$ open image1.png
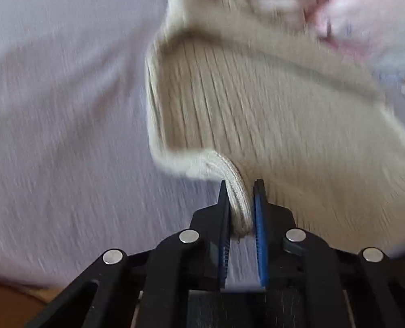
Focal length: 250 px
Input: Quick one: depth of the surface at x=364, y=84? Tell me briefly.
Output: About 35.7 cm.
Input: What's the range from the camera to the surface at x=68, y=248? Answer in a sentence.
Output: It's roughly 13.0 cm from the lens.
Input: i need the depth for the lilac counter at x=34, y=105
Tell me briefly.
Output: Roughly 16.3 cm.
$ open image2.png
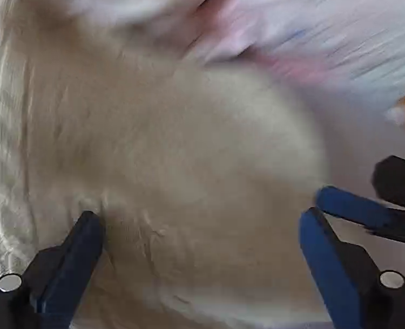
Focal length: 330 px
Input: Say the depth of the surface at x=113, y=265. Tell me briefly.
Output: 11.9 cm from the camera.
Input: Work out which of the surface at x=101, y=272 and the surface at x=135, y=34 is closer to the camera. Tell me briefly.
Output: Looks like the surface at x=101, y=272.
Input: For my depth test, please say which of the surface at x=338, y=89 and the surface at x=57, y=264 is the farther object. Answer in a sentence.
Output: The surface at x=338, y=89 is further away.
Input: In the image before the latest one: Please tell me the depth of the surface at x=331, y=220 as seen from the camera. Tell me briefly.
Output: Depth: 19.0 cm.
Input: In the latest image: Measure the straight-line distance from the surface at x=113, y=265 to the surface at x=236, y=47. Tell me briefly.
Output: Straight line: 27.4 cm.
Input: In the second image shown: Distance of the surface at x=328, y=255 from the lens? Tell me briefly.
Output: 9.3 cm from the camera.
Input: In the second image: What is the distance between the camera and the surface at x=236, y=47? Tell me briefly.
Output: Roughly 33.0 cm.
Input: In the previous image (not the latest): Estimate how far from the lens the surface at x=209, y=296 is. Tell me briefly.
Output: Estimated at 14.8 cm.
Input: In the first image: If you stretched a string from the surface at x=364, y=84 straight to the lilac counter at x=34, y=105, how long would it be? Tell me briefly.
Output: roughly 47.4 cm
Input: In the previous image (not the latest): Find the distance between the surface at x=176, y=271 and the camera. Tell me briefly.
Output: Around 6.8 cm.
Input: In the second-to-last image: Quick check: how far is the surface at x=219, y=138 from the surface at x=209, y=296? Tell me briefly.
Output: Approximately 12.1 cm.
